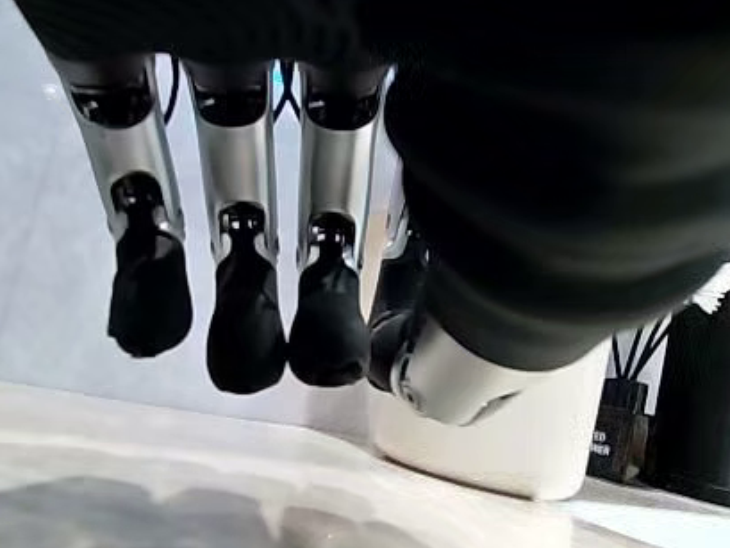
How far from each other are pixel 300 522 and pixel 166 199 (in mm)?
87

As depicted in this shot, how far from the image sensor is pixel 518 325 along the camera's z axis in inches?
3.20

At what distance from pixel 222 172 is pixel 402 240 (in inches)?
1.89

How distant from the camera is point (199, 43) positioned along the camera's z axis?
0.243 ft

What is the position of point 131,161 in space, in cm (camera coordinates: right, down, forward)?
(-5.4, -2.6, 12.9)

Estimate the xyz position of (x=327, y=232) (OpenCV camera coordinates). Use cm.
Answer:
(-1.0, -1.1, 14.8)

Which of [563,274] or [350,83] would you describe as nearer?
[563,274]

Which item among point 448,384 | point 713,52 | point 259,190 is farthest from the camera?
point 259,190

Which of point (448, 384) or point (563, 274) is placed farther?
point (448, 384)

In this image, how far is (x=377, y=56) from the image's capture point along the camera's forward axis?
6.9cm

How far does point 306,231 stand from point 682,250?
0.10 metres

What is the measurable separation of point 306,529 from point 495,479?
13.3 cm

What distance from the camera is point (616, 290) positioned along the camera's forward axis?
74 millimetres

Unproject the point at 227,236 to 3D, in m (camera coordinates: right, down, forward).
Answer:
(-0.036, -0.010, 0.144)

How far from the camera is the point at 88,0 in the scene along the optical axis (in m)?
0.07

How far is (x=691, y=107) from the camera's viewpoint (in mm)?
53

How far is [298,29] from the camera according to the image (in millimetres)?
71

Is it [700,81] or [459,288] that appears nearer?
[700,81]

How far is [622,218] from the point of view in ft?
0.21

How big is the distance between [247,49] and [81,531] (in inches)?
3.71

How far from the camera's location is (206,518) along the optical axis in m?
0.12

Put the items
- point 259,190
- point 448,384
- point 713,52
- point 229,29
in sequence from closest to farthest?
point 713,52 < point 229,29 < point 448,384 < point 259,190

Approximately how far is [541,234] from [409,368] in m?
0.06
